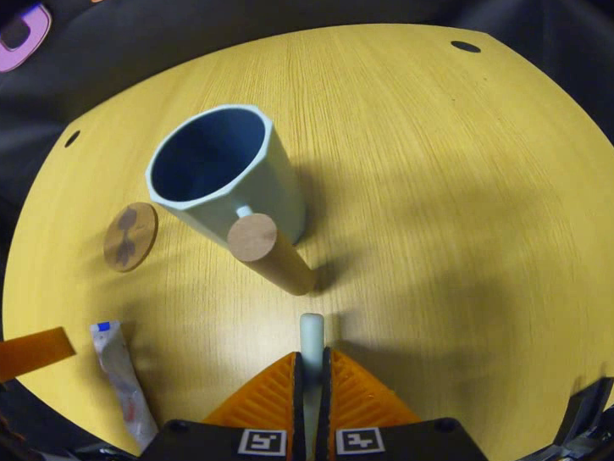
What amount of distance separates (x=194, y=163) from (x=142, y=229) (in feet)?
0.42

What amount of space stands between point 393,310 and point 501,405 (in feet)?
0.41

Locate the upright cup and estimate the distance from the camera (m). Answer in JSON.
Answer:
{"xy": [224, 173], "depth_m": 0.197}

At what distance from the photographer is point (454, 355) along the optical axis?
14.5cm

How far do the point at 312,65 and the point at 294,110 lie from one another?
12.2cm

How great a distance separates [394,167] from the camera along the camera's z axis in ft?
0.71

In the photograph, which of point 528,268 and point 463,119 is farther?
point 463,119

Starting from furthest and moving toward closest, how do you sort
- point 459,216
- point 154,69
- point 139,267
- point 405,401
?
point 154,69 > point 139,267 > point 459,216 > point 405,401

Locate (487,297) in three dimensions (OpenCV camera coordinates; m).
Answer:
(0.128, 0.052, 0.156)

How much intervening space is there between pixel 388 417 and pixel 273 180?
5.12 inches

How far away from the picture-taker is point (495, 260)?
0.17 m

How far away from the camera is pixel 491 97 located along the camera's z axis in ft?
0.77

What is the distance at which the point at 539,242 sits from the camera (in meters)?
0.16

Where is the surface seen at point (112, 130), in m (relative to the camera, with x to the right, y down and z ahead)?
(-0.357, -0.212, 0.371)

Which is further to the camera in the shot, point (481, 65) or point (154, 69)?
point (154, 69)

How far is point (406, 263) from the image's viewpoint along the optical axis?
181 mm

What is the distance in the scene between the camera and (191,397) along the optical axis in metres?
0.17

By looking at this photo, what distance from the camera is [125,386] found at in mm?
159

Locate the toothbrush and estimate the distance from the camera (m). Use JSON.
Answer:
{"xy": [311, 333], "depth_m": 0.130}
